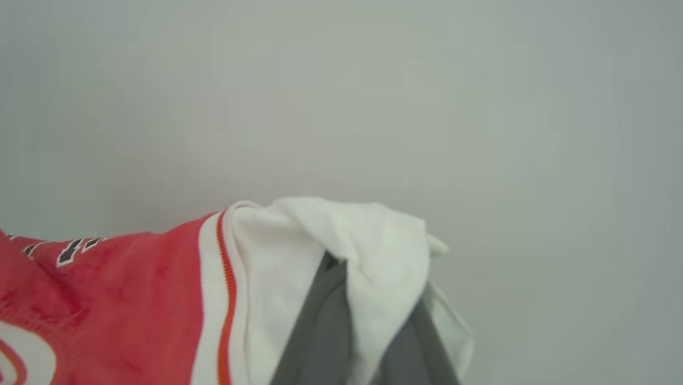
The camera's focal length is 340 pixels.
Pixel 484,191 and pixel 91,203: which one is nearer to the camera?
=> pixel 484,191
Estimate, in the real 3D scene, the distance from pixel 479,266 to pixel 40,175. Answer in millimetres. Roughly is fine.
=> 545
Distance of pixel 603,342 from the lens in millimetres? Roughly is fine.
=> 343
pixel 318,76 vs pixel 29,131, which is further away
=> pixel 29,131
Tell me how far into the scene pixel 479,266 sits, measured from the camera. Answer in millimetres. Roughly is fine.
=> 340
